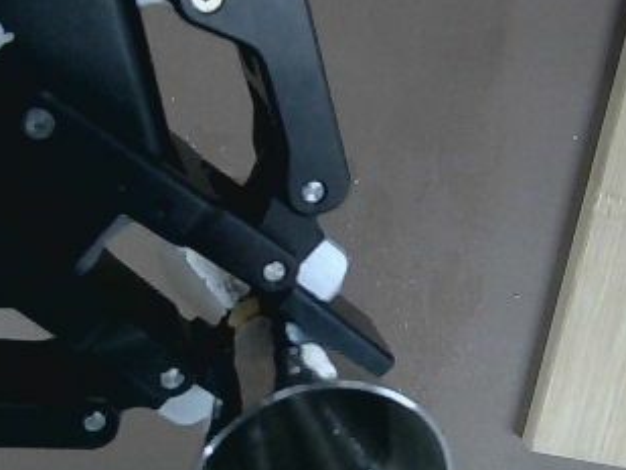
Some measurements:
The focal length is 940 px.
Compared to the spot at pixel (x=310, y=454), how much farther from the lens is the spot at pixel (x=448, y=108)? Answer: approx. 0.315 m
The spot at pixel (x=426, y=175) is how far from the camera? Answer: approx. 0.510 m
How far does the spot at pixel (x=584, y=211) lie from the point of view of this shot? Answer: approx. 0.507 m
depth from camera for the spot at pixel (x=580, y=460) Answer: approx. 0.518 m
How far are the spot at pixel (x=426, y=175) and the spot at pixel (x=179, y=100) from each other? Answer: approx. 0.138 m
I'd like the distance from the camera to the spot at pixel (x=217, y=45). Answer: approx. 0.497 m
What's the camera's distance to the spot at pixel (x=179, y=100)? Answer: approx. 0.500 m
